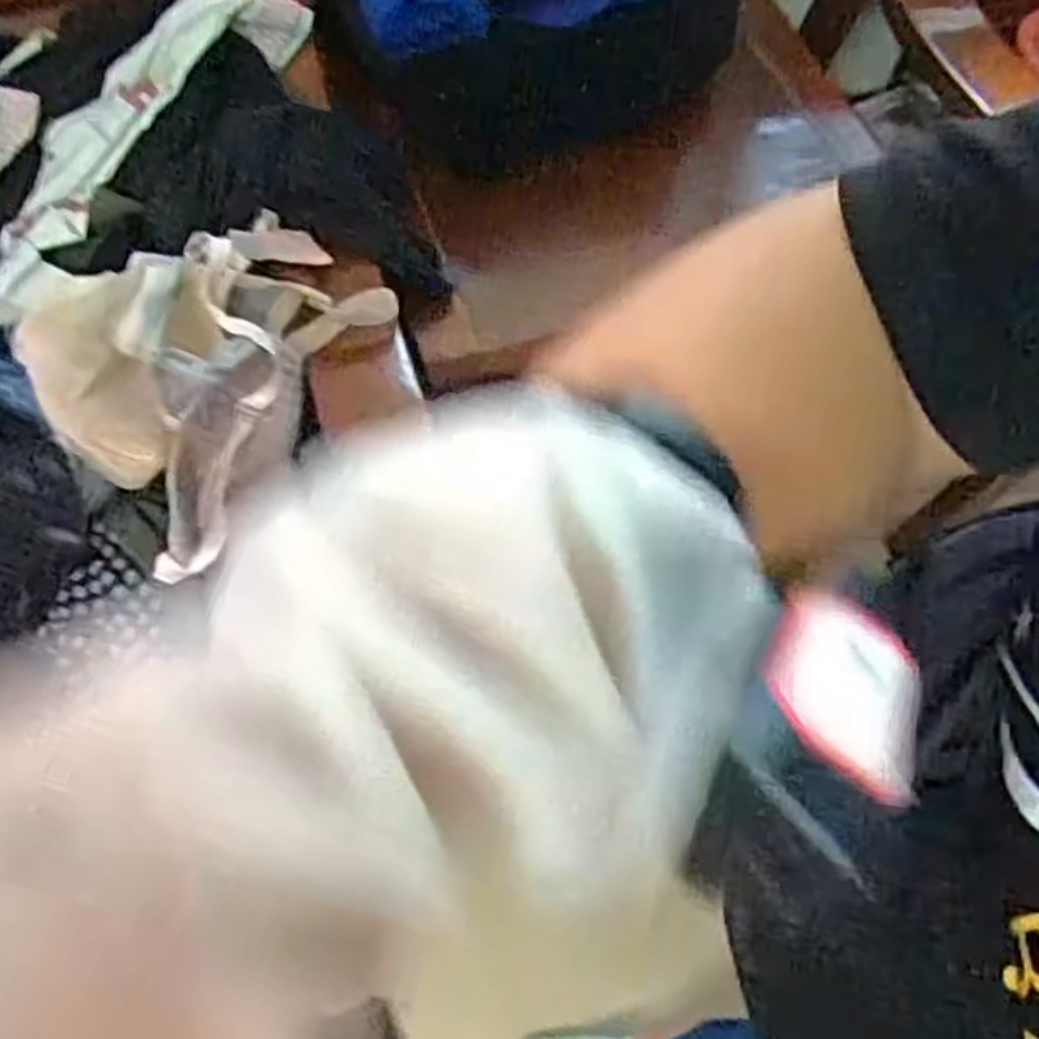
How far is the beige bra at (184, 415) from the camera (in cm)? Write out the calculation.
Endpoints: (382, 291), (161, 583)
Actual size ≈ 25.9 cm
Size in the image = √((382 − 161)² + (583 − 291)²) = 366 px
Focal length ≈ 1000 px
Distance from the camera = focal length × actual size ÷ size in the image = 1000 × 25.9 ÷ 366 = 70.8 cm
